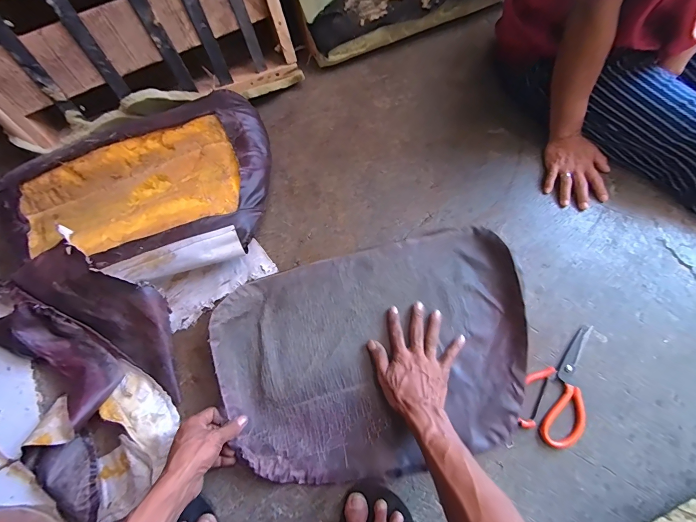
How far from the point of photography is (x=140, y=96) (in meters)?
0.61

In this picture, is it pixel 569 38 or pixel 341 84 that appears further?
pixel 341 84

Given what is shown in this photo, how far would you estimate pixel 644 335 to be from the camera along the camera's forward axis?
1.744 ft

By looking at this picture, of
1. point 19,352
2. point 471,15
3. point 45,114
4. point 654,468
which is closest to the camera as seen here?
point 654,468

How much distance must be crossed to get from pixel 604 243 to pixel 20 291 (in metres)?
1.00

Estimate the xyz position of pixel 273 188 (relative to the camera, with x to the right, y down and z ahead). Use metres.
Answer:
(-0.152, -0.147, 0.650)

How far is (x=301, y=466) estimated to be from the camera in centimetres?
49.4

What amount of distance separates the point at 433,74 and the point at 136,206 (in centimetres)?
66.3

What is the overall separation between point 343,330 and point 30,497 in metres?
0.54

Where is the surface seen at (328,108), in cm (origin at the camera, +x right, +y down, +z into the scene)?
(-4.3, -33.5, 70.5)

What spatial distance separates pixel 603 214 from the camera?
59.4cm

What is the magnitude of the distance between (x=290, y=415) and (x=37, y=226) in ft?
1.83

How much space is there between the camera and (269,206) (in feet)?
2.10

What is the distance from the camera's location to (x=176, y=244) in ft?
1.72

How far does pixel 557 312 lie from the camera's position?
55.5cm

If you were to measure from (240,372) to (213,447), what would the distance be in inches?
4.71

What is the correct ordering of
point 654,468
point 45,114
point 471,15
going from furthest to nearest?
point 471,15, point 45,114, point 654,468

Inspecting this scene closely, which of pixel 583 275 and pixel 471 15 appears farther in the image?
pixel 471 15

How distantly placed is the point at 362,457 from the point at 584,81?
701 mm

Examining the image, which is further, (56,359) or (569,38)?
(56,359)

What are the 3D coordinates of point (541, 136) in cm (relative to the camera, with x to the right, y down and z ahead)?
(39.1, -25.2, 64.8)

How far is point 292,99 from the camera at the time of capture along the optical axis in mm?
713

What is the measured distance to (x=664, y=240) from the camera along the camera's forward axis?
0.57 m
